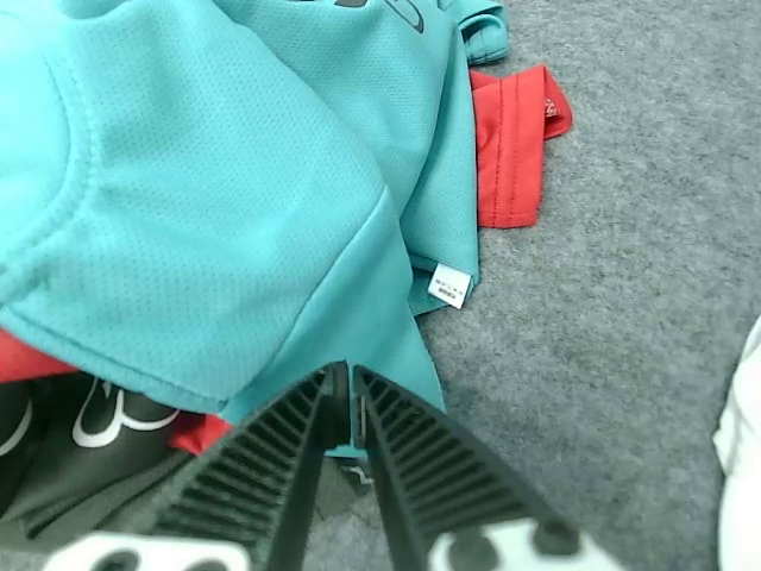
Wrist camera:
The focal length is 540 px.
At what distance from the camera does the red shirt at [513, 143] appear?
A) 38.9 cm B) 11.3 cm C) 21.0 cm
C
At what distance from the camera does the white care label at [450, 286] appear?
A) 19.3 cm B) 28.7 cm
A
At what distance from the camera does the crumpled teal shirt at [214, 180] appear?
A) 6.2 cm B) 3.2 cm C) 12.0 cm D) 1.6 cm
C
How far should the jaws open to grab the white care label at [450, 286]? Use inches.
0.5 in
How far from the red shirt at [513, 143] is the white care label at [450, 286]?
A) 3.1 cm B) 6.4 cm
B
